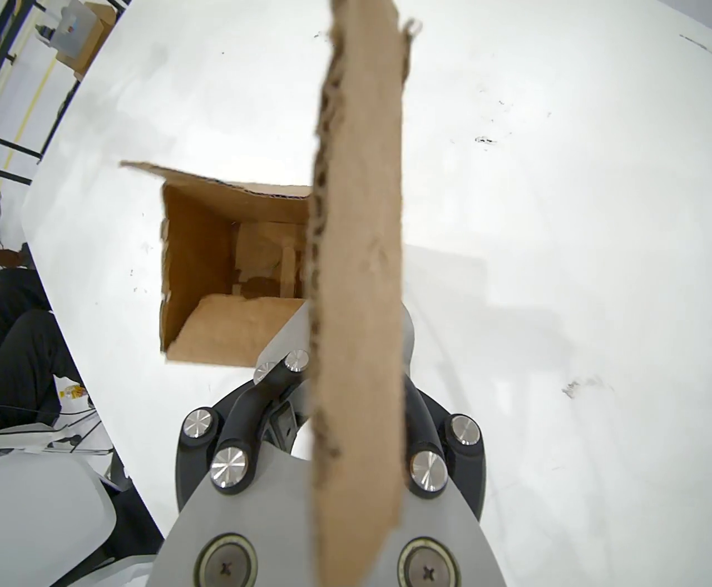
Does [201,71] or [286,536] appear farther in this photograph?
[201,71]

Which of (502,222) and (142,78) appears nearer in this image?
(502,222)

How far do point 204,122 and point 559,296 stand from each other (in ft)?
1.12

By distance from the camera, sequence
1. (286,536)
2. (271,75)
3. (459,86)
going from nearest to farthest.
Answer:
(286,536)
(459,86)
(271,75)

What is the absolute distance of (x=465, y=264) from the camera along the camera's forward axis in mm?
166

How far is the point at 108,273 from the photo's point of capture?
1.019 feet

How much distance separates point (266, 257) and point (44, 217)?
0.45 m

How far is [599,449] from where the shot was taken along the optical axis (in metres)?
0.13

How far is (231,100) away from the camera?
0.840ft

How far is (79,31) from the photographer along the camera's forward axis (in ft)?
2.79

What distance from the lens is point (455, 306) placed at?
0.547ft

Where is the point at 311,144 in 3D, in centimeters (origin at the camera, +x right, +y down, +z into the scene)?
(-2.1, -12.1, 21.7)

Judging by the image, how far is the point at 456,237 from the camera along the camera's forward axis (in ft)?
0.56

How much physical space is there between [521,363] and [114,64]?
0.60 m

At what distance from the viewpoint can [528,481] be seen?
143 millimetres

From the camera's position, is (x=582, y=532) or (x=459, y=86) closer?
(x=582, y=532)

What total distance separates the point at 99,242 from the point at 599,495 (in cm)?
50.9

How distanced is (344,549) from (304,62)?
0.31 metres

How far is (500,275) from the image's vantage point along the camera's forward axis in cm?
15.8

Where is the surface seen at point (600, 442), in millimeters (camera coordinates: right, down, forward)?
(145, 82, 131)

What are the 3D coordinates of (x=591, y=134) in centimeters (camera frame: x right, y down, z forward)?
(15.3, -9.4, 14.2)

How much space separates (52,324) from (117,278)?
731 mm

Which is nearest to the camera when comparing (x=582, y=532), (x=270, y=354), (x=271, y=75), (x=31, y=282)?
(x=270, y=354)
